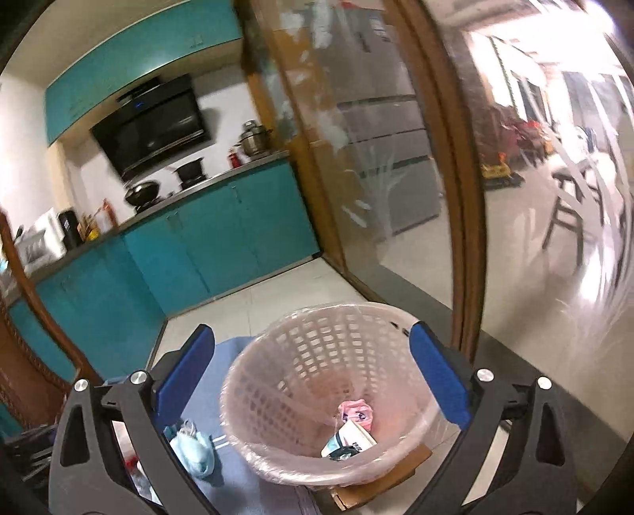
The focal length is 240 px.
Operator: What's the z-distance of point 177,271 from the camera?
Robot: 148cm
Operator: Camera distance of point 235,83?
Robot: 163cm
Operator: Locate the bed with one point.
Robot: I can't answer that: there isn't a bed in the photo.
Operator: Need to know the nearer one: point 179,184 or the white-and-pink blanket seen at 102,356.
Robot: I can't see the white-and-pink blanket here.
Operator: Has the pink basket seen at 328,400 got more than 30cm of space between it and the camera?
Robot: yep
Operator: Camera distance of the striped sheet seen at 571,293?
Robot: I can't answer that: there isn't a striped sheet in the photo.
